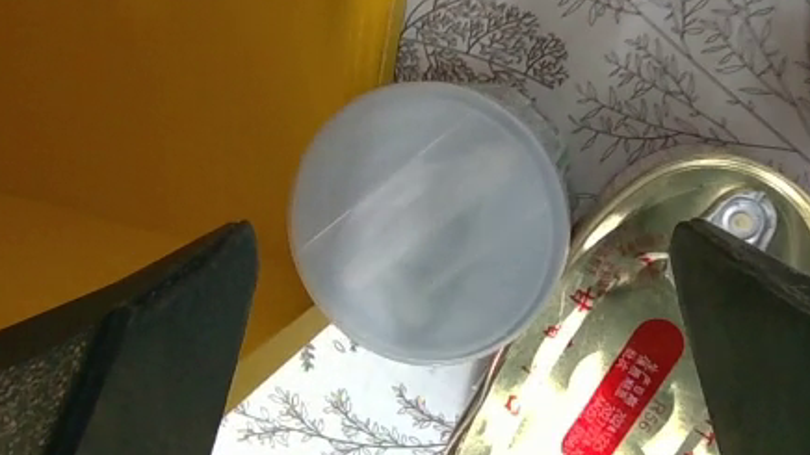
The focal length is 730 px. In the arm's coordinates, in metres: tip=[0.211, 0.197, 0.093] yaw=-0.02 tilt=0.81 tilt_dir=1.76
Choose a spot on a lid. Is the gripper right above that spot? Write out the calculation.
Lid: pixel (428, 210)
Spot straight below the gripper: (484, 218)
Error right in the image ~ -0.013 m
Error up in the image ~ 0.002 m
Image right, in the arm's axes = (cos(yaw), sin(yaw)) = (cos(-0.02), sin(-0.02)) = (1.000, -0.020)
Image up, in the arm's axes = (-sin(yaw), cos(yaw)) = (0.020, 1.000)
Move = error right * image right + error up * image up = -0.013 * (1.000, -0.020) + 0.002 * (0.020, 1.000) = (-0.013, 0.002) m
Goal = tip + move = (0.211, 0.197) + (-0.013, 0.002) = (0.198, 0.199) m
Distance to move = sqrt((-0.013)**2 + 0.002**2) = 0.013 m
Lined up (within 0.02 m)? 0.013 < 0.02, so yes
